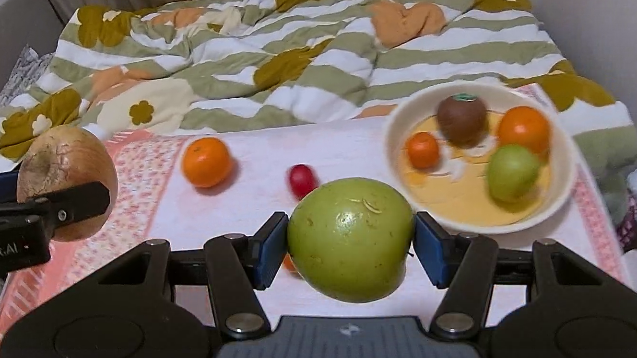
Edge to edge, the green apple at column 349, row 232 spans four centimetres.
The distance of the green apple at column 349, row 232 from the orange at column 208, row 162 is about twenty-eight centimetres.
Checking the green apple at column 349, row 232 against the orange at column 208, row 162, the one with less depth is the green apple.
